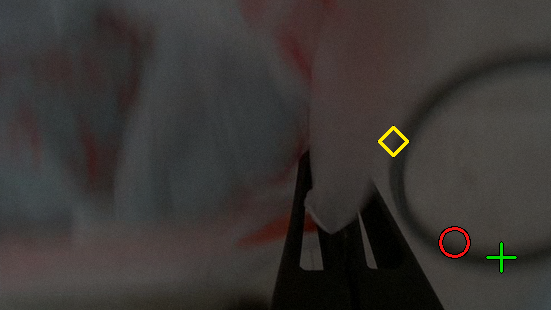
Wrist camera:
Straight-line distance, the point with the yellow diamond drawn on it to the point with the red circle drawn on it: 15.4 centimeters.
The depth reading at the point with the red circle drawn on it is 40.0 centimeters.
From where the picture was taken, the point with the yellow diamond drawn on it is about 36.4 centimeters away.
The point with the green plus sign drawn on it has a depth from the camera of 40.0 centimeters.
